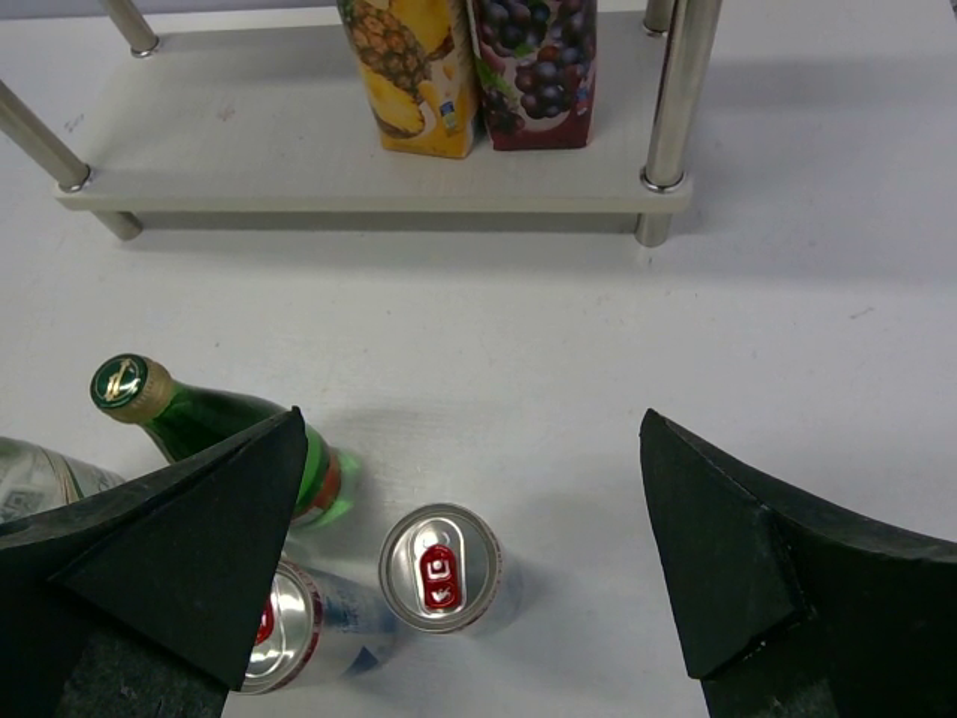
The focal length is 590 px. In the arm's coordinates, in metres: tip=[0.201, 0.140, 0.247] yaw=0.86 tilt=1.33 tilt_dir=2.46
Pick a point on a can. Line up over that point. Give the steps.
Can: pixel (450, 579)
Spot straight below the gripper: (542, 555)
Error right in the picture ~ -0.028 m
Error up in the picture ~ -0.026 m
Picture right, in the arm's axes = (cos(yaw), sin(yaw)) = (cos(0.86), sin(0.86)) = (0.652, 0.758)
Picture up, in the arm's axes = (-sin(yaw), cos(yaw)) = (-0.758, 0.652)
Move = error right * picture right + error up * picture up = -0.028 * (0.652, 0.758) + (-0.026) * (-0.758, 0.652) = (0.001, -0.038) m
New position = tip + move = (0.201, 0.140) + (0.001, -0.038) = (0.202, 0.102) m
Length of the move = sqrt(0.001**2 + (-0.038)**2) = 0.038 m
Lined up already (within 0.02 m)? 0.038 >= 0.02, so no
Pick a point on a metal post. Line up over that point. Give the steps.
Metal post: pixel (693, 30)
Spot straight below the gripper: (542, 555)
Error right in the picture ~ 0.099 m
Error up in the picture ~ 0.230 m
Picture right, in the arm's axes = (cos(yaw), sin(yaw)) = (cos(0.86), sin(0.86)) = (0.652, 0.758)
Picture up, in the arm's axes = (-sin(yaw), cos(yaw)) = (-0.758, 0.652)
Move = error right * picture right + error up * picture up = 0.099 * (0.652, 0.758) + 0.230 * (-0.758, 0.652) = (-0.110, 0.225) m
New position = tip + move = (0.201, 0.140) + (-0.110, 0.225) = (0.091, 0.365) m
Length of the move = sqrt((-0.110)**2 + 0.225**2) = 0.250 m
Lined up already (within 0.02 m)? 0.250 >= 0.02, so no
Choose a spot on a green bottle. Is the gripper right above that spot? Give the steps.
Green bottle: pixel (184, 418)
Spot straight below the gripper: (542, 555)
Error right in the picture ~ -0.150 m
Error up in the picture ~ 0.042 m
Picture right, in the arm's axes = (cos(yaw), sin(yaw)) = (cos(0.86), sin(0.86)) = (0.652, 0.758)
Picture up, in the arm's axes = (-sin(yaw), cos(yaw)) = (-0.758, 0.652)
Move = error right * picture right + error up * picture up = -0.150 * (0.652, 0.758) + 0.042 * (-0.758, 0.652) = (-0.130, -0.086) m
New position = tip + move = (0.201, 0.140) + (-0.130, -0.086) = (0.071, 0.054) m
Length of the move = sqrt((-0.130)**2 + (-0.086)**2) = 0.156 m
Lined up (within 0.02 m)? 0.156 >= 0.02, so no
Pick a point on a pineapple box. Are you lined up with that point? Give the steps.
Pineapple box: pixel (410, 44)
Spot straight below the gripper: (542, 555)
Error right in the picture ~ -0.056 m
Error up in the picture ~ 0.270 m
Picture right, in the arm's axes = (cos(yaw), sin(yaw)) = (cos(0.86), sin(0.86)) = (0.652, 0.758)
Picture up, in the arm's axes = (-sin(yaw), cos(yaw)) = (-0.758, 0.652)
Move = error right * picture right + error up * picture up = -0.056 * (0.652, 0.758) + 0.270 * (-0.758, 0.652) = (-0.241, 0.134) m
New position = tip + move = (0.201, 0.140) + (-0.241, 0.134) = (-0.040, 0.274) m
Length of the move = sqrt((-0.241)**2 + 0.134**2) = 0.276 m
Lined up (within 0.02 m)? 0.276 >= 0.02, so no
